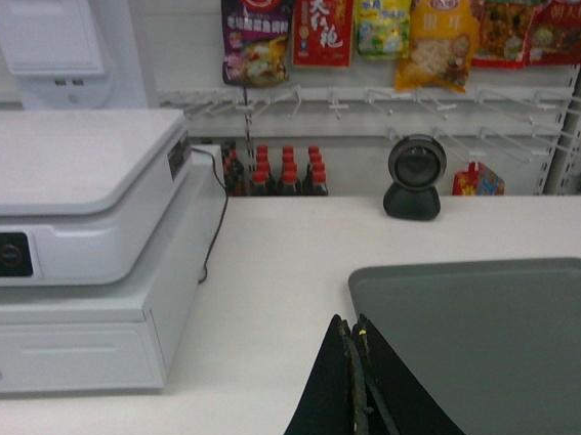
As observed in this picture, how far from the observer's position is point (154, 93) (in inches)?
26.05

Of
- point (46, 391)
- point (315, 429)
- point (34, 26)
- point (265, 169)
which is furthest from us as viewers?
point (265, 169)

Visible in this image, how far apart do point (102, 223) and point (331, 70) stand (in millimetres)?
890

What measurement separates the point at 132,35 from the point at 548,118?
1.08 m

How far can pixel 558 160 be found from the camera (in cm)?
119.5

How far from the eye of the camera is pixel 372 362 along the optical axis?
0.08 metres

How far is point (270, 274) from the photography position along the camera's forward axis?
0.55 meters

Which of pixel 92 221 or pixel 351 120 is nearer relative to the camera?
pixel 92 221

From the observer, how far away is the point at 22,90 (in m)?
0.60

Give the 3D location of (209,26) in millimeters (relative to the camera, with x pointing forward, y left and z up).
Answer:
(1044, 196, 469)

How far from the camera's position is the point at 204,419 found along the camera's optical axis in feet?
1.17

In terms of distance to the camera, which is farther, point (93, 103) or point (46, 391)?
point (93, 103)

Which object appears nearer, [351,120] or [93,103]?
[93,103]

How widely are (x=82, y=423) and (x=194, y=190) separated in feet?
0.93

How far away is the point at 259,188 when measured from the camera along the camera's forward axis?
955 millimetres

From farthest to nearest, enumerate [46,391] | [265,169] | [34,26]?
1. [265,169]
2. [34,26]
3. [46,391]

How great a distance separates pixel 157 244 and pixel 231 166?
70.7 centimetres

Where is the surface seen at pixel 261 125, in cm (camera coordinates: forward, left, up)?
(114.4, 7.6, 25.1)

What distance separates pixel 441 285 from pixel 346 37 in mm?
722

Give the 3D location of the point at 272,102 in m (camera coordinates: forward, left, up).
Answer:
(1.102, 0.047, 0.300)

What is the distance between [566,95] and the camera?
3.587 feet

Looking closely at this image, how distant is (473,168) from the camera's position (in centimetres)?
114.6

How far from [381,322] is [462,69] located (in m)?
0.82
